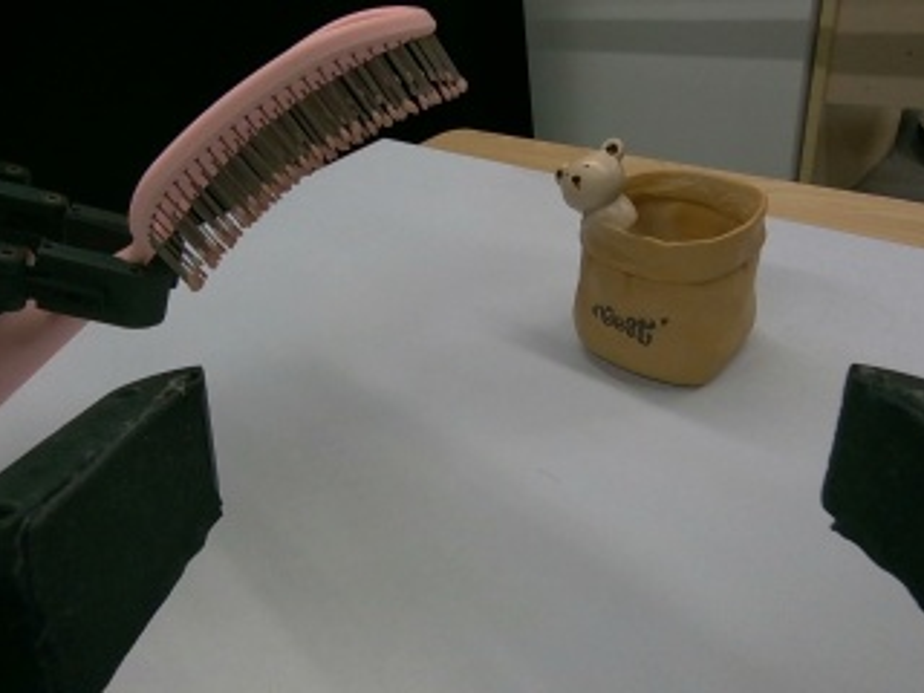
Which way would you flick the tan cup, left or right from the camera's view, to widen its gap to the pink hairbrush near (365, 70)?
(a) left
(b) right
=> (b)
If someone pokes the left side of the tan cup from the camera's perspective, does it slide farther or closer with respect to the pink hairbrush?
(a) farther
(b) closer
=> (a)
